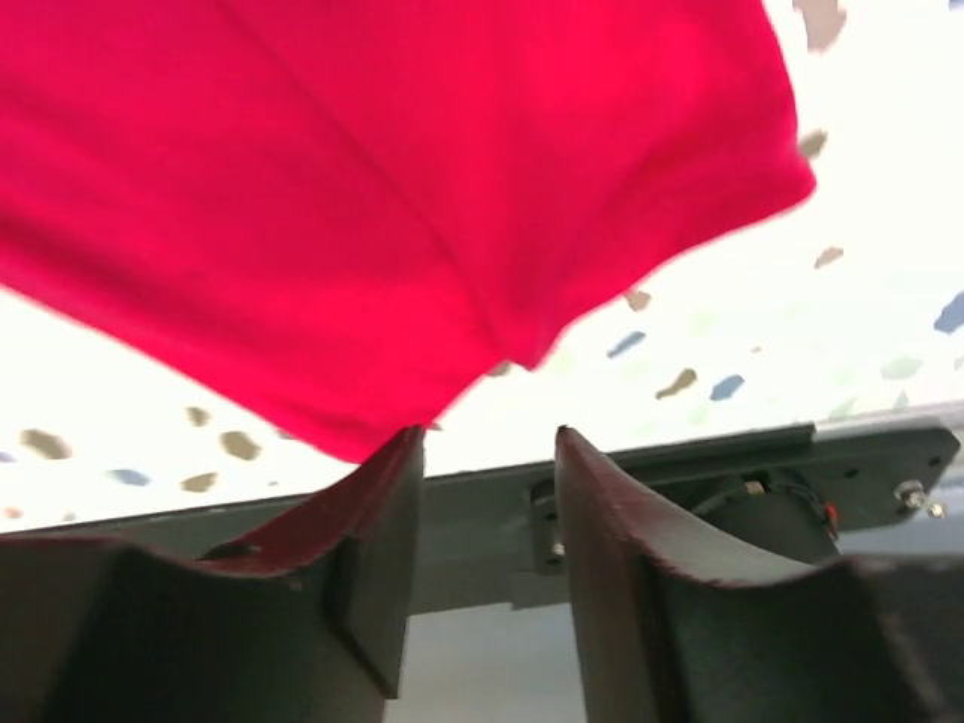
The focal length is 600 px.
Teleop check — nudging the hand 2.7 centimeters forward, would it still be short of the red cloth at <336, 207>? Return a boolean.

True

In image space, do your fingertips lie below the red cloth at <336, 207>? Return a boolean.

True

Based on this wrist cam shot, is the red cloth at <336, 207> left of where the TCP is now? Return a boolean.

True

